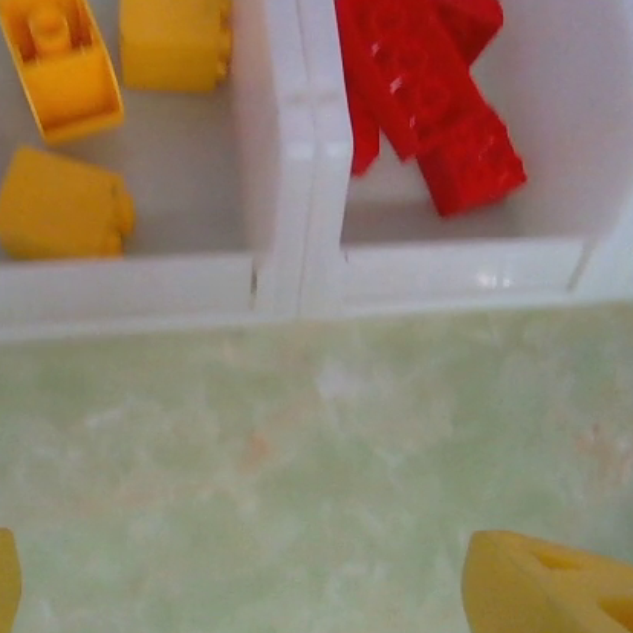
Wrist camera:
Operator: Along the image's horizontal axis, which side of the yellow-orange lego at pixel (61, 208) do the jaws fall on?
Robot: right
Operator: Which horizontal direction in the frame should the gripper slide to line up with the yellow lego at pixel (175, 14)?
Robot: left
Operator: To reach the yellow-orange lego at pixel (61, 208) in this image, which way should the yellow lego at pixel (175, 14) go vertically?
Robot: down
